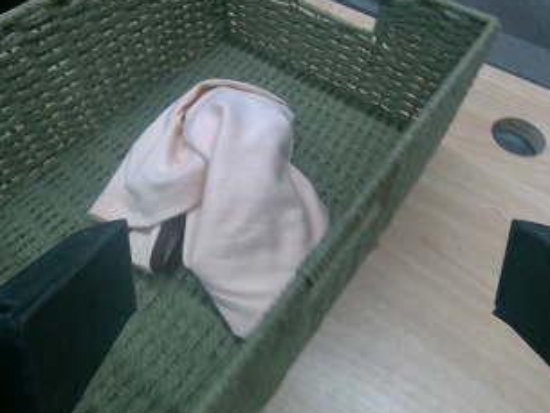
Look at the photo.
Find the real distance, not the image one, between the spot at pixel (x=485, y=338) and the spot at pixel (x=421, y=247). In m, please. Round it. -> 0.08 m
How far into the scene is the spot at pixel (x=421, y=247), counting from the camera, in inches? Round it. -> 12 in
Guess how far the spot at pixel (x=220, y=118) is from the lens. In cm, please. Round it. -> 26 cm
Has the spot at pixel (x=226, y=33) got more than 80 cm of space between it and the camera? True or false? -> false
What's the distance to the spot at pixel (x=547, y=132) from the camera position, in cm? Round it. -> 37 cm
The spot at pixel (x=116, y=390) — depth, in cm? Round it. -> 24 cm
